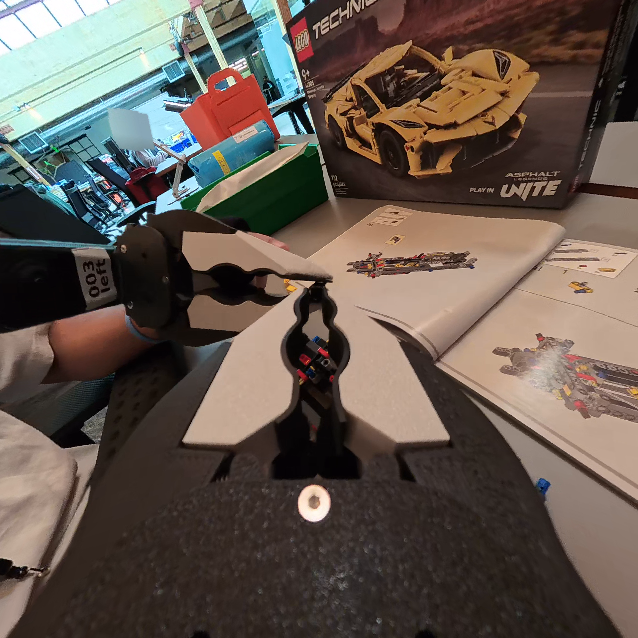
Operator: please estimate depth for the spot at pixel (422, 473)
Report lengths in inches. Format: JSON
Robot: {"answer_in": 2}
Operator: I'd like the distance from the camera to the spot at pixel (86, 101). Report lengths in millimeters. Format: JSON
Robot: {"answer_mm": 4631}
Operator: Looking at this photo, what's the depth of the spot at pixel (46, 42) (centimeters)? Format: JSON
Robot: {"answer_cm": 411}
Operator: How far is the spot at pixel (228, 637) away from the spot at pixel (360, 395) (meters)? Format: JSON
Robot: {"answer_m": 0.05}
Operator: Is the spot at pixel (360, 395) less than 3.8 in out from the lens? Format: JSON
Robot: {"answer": true}
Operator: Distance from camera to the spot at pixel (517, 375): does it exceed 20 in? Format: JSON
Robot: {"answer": false}
